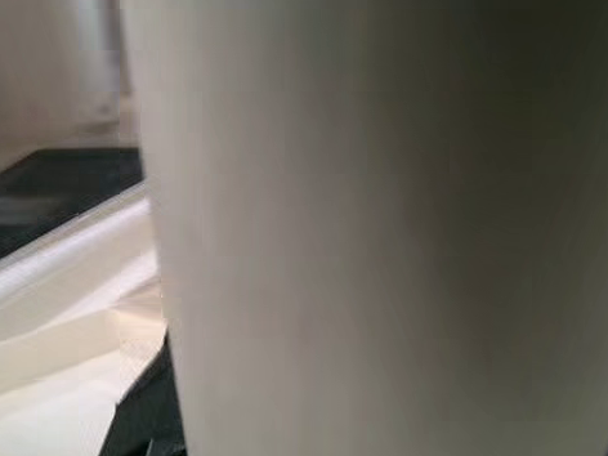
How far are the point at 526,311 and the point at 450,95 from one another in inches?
0.86

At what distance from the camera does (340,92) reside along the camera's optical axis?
1.76 inches

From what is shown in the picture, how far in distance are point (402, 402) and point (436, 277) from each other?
0.015 meters

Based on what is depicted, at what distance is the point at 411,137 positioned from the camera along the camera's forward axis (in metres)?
0.045

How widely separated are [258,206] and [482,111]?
0.022m

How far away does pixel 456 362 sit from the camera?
5.3cm

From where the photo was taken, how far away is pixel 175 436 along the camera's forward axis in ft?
0.214

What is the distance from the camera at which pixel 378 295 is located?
5.1cm

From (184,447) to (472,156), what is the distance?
0.049 m

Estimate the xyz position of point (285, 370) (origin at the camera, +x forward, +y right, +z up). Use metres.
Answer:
(0.057, -0.002, -0.016)

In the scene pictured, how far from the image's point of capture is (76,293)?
32.4cm

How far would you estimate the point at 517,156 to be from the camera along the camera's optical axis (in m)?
0.045

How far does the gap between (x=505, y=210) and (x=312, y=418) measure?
1.22 inches

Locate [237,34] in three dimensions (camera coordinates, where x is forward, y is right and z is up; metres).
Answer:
(0.045, -0.006, 0.017)

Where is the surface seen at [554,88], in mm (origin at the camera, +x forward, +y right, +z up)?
(44, 21, 12)

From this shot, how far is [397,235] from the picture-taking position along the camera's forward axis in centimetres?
4.8

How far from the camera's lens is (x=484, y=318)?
0.050 metres

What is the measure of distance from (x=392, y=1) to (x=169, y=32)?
0.069 ft
